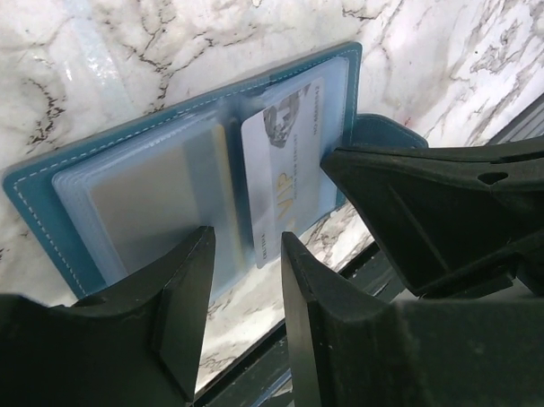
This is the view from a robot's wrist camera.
**Question:** At what distance from the camera does the small blue card holder at x=28, y=187 appear? Answer in inches. Answer in JSON.
**Answer:** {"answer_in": 4.1}

**Question:** What is the lateral distance, with direction, from the gripper tips to the small blue card holder at x=28, y=187? Answer in inches. Answer in JSON. Positive means right.
**Answer:** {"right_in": -2.4}

